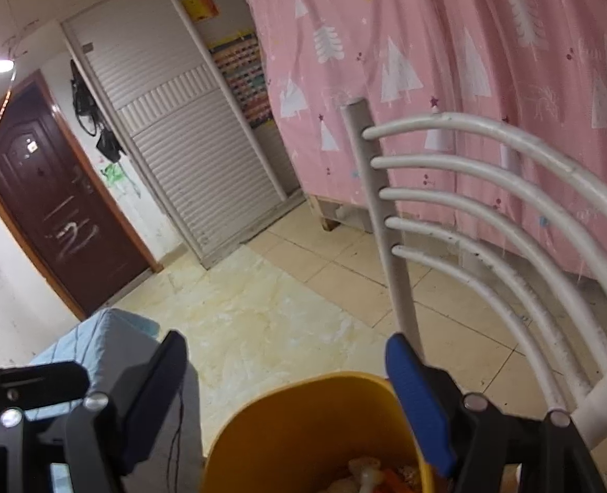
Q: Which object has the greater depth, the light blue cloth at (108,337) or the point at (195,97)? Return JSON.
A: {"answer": "point at (195,97)"}
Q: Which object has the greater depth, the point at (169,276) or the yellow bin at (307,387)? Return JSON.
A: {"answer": "point at (169,276)"}
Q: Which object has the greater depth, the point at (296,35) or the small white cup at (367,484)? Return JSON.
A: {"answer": "point at (296,35)"}
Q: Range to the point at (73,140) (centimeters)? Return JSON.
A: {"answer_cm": 192.2}
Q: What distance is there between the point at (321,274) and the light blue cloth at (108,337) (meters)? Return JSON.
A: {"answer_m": 1.280}
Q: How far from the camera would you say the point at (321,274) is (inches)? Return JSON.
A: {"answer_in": 62.0}
